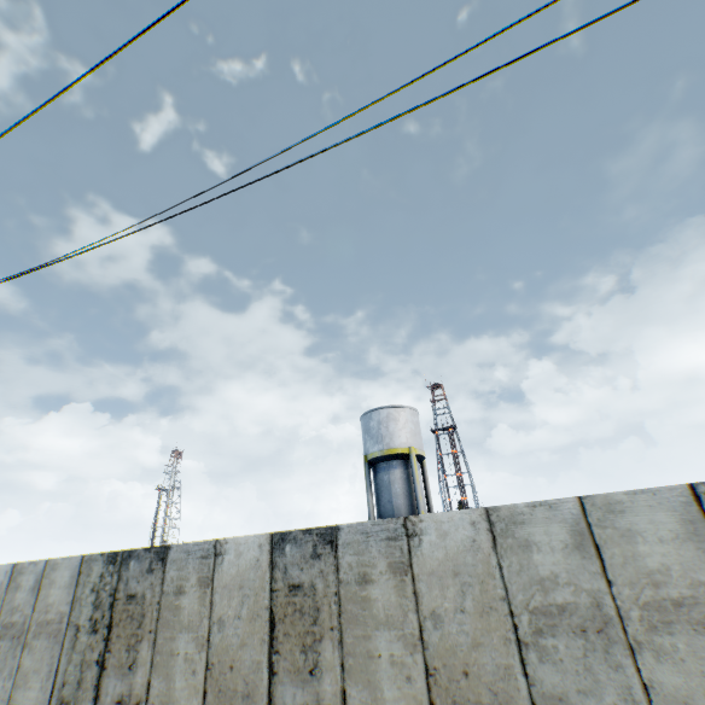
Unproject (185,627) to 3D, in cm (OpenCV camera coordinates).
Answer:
(-295, 493, 657)

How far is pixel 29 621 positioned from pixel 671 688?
37.2ft

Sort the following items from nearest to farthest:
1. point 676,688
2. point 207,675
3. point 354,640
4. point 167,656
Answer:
point 676,688 → point 354,640 → point 207,675 → point 167,656

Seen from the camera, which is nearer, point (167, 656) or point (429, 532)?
point (429, 532)

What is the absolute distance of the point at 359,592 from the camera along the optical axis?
575 cm

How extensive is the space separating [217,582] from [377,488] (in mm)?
19039

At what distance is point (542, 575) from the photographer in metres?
5.01

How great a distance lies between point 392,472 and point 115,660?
19.0 meters

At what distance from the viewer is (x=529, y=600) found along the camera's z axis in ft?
16.2

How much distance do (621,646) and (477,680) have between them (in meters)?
1.72

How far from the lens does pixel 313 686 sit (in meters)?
5.43

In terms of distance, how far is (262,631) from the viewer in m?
6.03

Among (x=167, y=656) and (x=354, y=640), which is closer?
(x=354, y=640)

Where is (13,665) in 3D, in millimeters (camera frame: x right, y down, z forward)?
(-7065, 6638, 7637)

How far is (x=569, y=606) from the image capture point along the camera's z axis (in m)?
4.77

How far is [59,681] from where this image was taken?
7062 millimetres

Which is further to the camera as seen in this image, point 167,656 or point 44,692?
point 44,692

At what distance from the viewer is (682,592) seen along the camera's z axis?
4460 mm

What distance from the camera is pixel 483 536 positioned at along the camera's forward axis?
545 cm

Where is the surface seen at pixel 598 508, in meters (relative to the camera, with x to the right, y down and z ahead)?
(3.20, 2.12, 5.10)

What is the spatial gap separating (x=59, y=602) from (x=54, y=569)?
0.80m

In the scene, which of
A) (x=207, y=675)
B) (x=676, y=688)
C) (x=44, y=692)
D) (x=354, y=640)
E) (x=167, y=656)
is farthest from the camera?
(x=44, y=692)

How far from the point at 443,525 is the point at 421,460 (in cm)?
2102
